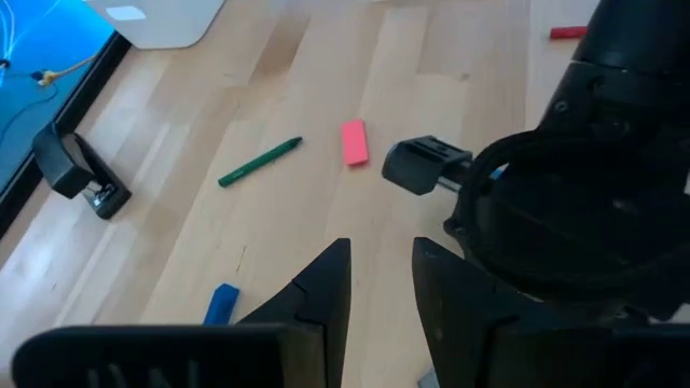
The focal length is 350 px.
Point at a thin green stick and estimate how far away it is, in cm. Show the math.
Position in the image: (259, 162)
Edges: (220, 184), (301, 138)
Size in pixels = √((301 − 220)² + (184 − 138)²) = 93 px
Real size ≈ 8.8 cm
Depth = focal length × real size / size in pixels = 350 × 8.8 / 93 = 33.1 cm
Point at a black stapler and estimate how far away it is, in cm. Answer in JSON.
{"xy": [80, 171], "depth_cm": 32.1}
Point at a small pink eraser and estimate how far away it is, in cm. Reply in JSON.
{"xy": [354, 140], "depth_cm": 30.8}
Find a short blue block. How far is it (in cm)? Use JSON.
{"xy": [222, 304], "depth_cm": 26.0}
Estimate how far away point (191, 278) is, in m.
0.294
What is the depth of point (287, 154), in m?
0.328
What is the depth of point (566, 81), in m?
0.148
